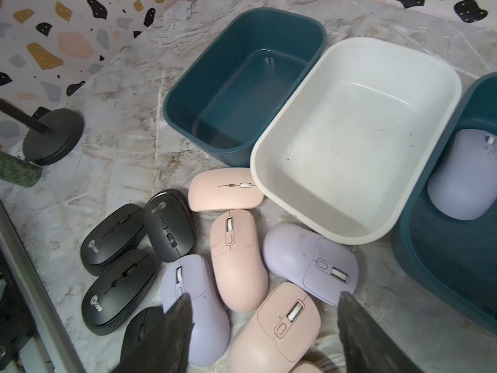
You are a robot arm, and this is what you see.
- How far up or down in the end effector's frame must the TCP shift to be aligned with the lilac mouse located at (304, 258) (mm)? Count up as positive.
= -75
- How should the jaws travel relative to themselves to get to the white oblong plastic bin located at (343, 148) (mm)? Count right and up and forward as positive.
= 106, 1, 220
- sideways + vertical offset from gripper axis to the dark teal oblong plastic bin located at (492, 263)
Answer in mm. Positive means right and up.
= 234, -76
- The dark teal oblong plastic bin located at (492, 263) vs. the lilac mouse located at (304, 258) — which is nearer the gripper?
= lilac mouse
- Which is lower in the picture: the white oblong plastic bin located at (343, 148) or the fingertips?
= the fingertips
